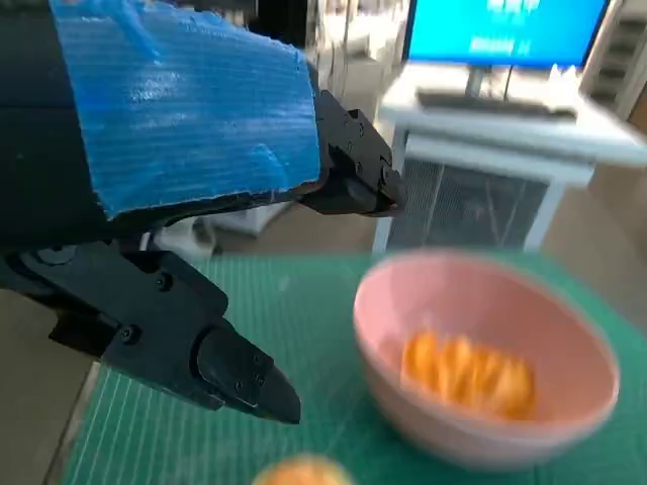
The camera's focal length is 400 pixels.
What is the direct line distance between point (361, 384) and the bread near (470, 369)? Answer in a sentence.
That's roughly 0.096 metres.
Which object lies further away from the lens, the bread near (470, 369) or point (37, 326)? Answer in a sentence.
It's point (37, 326).
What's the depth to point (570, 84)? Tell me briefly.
Around 1.291 metres.
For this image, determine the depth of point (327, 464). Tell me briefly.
Roughly 0.293 metres.
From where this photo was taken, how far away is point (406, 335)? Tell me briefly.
Estimated at 0.376 metres.
